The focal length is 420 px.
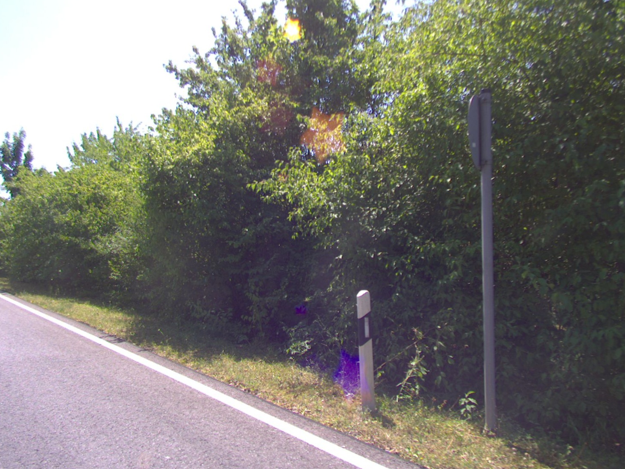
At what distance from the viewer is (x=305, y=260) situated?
7974 millimetres

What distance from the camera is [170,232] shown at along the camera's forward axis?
7872 millimetres

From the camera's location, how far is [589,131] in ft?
12.4

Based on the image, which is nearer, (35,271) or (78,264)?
(78,264)

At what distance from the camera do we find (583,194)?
409cm

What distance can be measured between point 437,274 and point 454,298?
0.44 metres

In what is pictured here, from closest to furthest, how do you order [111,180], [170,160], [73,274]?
1. [170,160]
2. [73,274]
3. [111,180]

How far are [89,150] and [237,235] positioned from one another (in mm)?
14529

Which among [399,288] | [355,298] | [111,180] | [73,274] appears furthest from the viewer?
[111,180]

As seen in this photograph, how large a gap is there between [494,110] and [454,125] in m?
0.98

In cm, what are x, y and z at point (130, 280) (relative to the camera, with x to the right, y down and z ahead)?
(-467, 114, 1056)

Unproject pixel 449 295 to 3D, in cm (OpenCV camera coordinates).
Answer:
(146, 63, 464)

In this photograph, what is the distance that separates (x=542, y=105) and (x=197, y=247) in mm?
6594

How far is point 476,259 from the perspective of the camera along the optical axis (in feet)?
14.4

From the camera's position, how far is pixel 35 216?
1543 centimetres

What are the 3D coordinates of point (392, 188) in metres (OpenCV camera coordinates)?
(1.10, -0.62, 5.92)

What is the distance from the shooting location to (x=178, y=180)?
7.78 m

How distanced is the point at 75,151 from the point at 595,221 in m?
20.6

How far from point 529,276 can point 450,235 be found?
3.02 feet

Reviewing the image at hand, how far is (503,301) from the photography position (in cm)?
427

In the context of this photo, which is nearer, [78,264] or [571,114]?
[571,114]

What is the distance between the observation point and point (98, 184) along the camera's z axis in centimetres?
1346

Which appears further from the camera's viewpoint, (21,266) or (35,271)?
(21,266)
